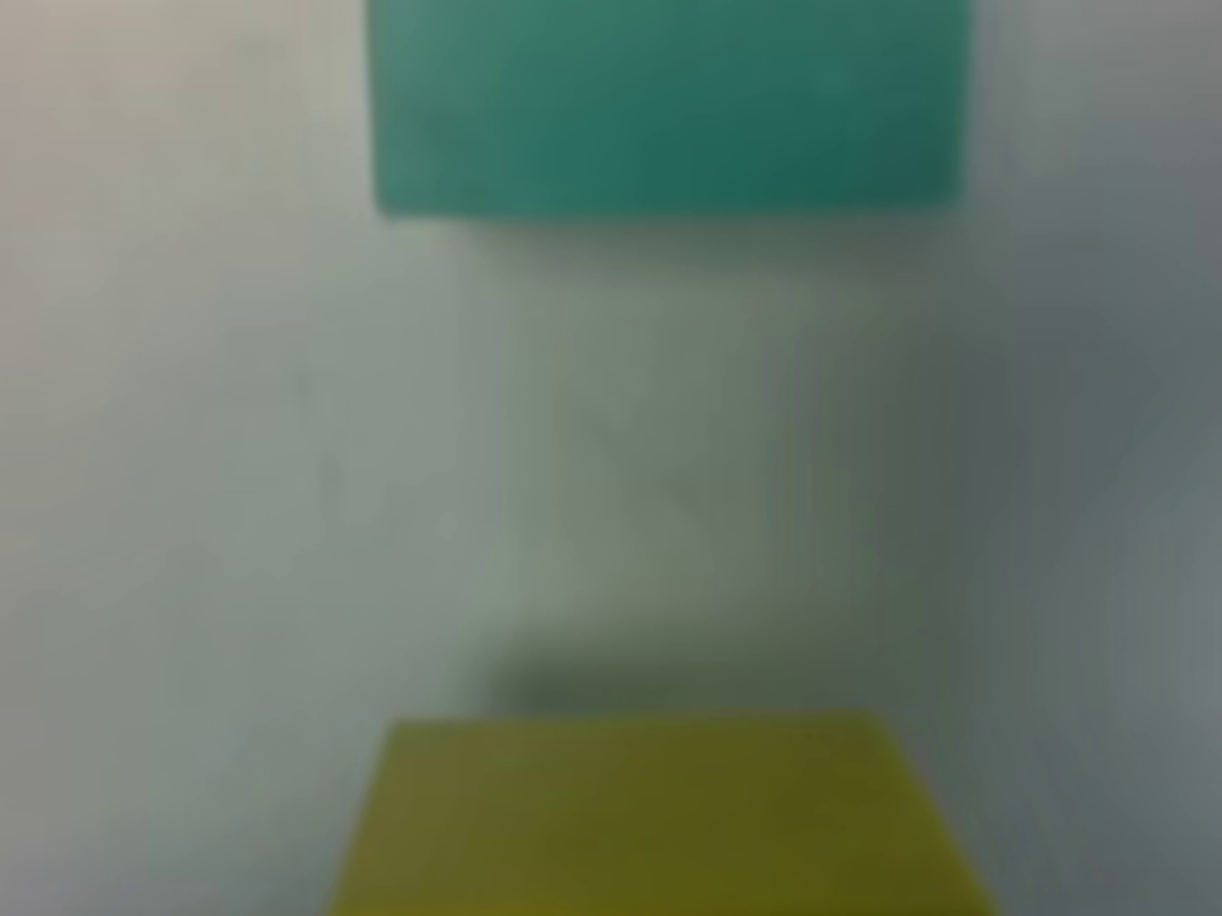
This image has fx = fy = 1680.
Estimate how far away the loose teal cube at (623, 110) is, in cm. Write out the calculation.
True size ≈ 5.0 cm
Edges: (371, 110), (964, 110)
Size in pixels = 964 − 371 = 593 px
Depth = focal length × true size / size in pixels = 1680 × 5.0 / 593 = 14.2 cm
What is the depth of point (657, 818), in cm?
12.1
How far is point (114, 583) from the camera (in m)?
0.16
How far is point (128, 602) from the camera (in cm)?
15.8
